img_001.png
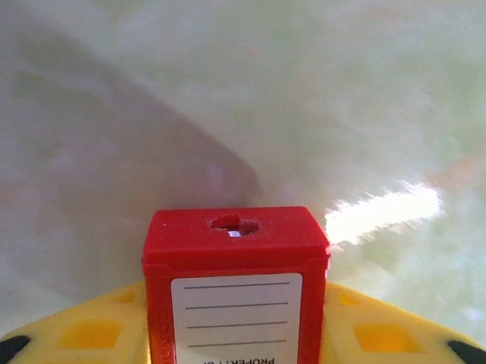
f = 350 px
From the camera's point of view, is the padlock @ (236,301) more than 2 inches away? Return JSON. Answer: {"estimate": true}
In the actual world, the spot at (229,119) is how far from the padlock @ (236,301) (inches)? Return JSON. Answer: {"estimate_in": 1.6}
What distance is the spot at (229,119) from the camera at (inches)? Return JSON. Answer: {"estimate_in": 3.3}
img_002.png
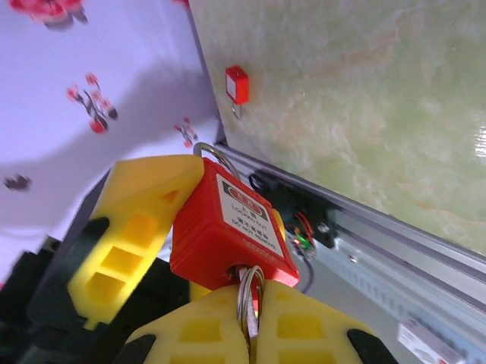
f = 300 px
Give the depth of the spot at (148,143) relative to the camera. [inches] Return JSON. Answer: {"estimate_in": 26.0}
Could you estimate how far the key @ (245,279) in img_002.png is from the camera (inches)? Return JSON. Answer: {"estimate_in": 3.3}
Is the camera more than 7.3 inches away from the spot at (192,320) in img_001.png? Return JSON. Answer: {"estimate": false}
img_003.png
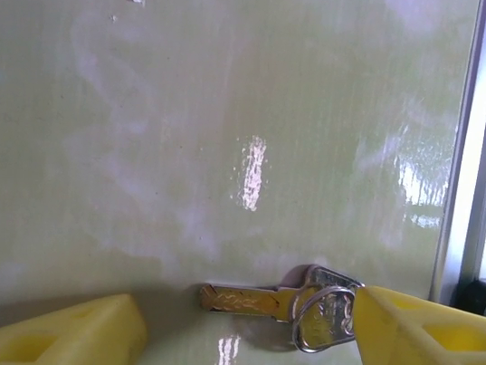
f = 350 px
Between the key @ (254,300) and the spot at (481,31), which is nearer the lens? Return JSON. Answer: {"estimate": "key @ (254,300)"}
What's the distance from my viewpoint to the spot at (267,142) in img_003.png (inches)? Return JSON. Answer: {"estimate_in": 3.9}
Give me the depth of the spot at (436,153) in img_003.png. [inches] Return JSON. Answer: {"estimate_in": 4.8}
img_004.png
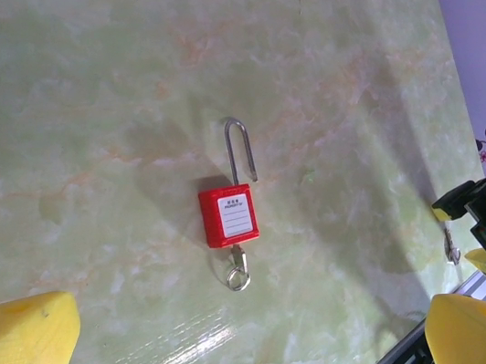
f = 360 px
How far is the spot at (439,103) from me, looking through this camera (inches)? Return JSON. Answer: {"estimate_in": 21.7}
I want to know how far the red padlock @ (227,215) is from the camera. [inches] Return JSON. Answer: {"estimate_in": 11.0}
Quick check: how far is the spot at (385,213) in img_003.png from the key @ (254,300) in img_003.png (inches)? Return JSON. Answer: {"estimate_in": 2.0}
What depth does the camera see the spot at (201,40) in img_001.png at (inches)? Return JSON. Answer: {"estimate_in": 3.0}
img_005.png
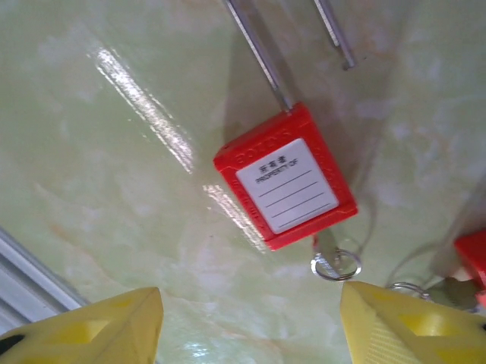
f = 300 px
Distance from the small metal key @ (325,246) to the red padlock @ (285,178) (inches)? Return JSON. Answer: {"estimate_in": 2.0}
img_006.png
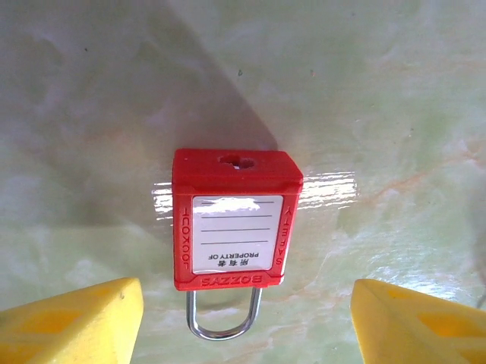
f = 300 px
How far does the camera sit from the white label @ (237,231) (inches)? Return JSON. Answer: {"estimate_in": 3.6}
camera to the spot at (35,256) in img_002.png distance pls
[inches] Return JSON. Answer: {"estimate_in": 5.0}
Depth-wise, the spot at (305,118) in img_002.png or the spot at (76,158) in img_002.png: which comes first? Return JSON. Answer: {"estimate": "spot at (305,118) in img_002.png"}
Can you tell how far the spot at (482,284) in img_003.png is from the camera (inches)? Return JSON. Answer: {"estimate_in": 5.2}
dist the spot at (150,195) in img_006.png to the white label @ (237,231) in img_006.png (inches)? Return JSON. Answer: {"estimate_in": 1.4}
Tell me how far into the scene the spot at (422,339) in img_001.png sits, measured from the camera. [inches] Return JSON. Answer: {"estimate_in": 2.6}
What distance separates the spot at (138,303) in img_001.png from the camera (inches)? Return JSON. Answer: {"estimate_in": 3.1}
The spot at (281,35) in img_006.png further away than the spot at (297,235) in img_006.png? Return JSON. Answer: {"estimate": false}
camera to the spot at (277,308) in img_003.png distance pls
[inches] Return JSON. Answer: {"estimate_in": 4.1}
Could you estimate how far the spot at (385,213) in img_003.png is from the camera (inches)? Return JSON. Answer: {"estimate_in": 4.6}
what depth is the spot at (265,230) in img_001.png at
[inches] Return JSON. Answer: {"estimate_in": 3.1}
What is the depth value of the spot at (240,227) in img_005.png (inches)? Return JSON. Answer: {"estimate_in": 5.6}
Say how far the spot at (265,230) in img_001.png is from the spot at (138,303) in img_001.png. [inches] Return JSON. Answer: {"estimate_in": 1.3}
